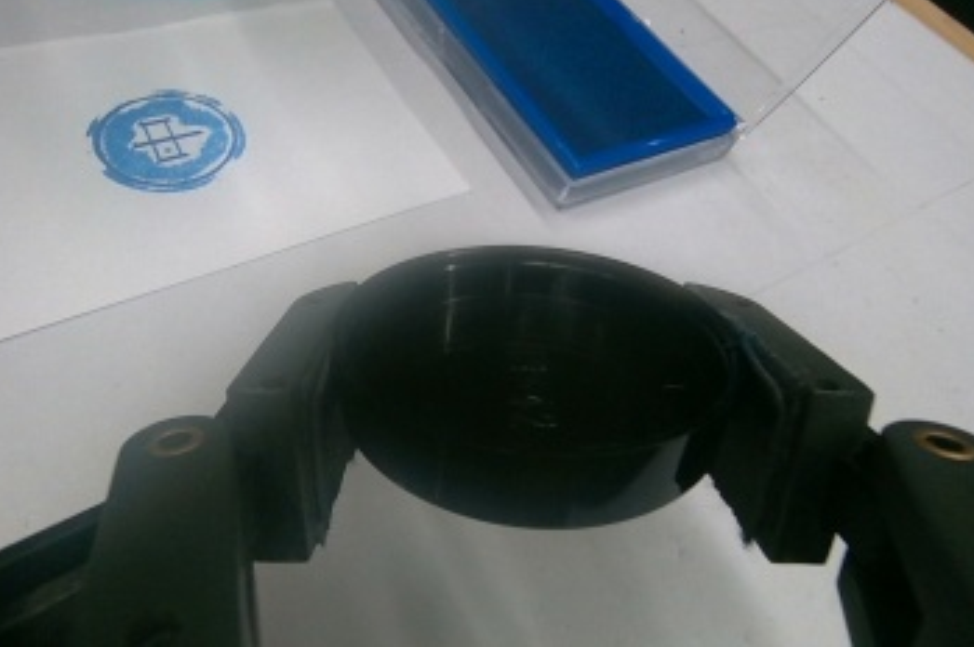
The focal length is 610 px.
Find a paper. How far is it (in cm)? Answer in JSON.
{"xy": [29, 241], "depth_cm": 15.6}
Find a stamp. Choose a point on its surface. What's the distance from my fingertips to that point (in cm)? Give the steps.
Where the fingertips would meet: pixel (518, 347), depth ≈ 11.2 cm
Stamp: pixel (168, 138), depth ≈ 18.5 cm
Ahead = object depth − fingertip depth = 18.5 − 11.2 = 7.3 cm
Right of the fingertips ≈ -10.1 cm
Down from the fingertips ≈ -6.0 cm
Total distance = √(ahead² + right² + down²) = √(7.3² + (-10.1)² + (-6.0)²) = 13.8 cm
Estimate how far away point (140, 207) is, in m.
0.169
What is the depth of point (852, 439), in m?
0.064
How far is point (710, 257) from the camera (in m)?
0.209
